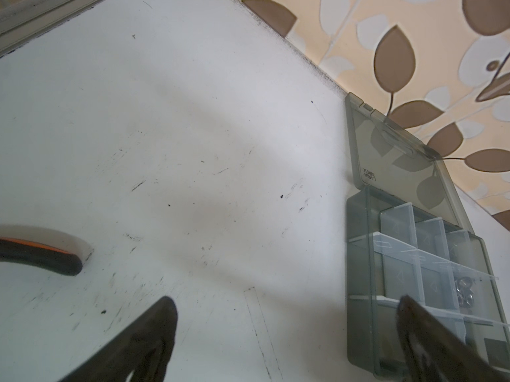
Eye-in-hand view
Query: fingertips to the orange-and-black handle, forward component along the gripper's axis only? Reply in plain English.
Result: 5.3 cm.
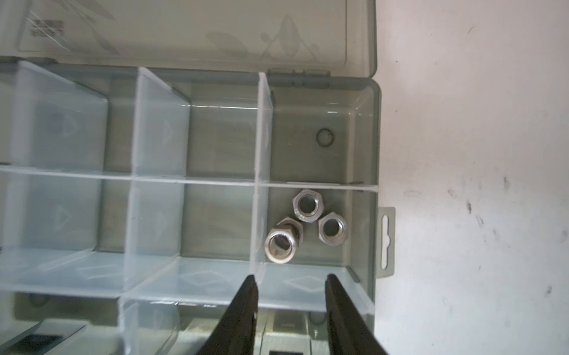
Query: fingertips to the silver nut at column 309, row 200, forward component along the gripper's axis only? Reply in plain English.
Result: 7.6 cm.
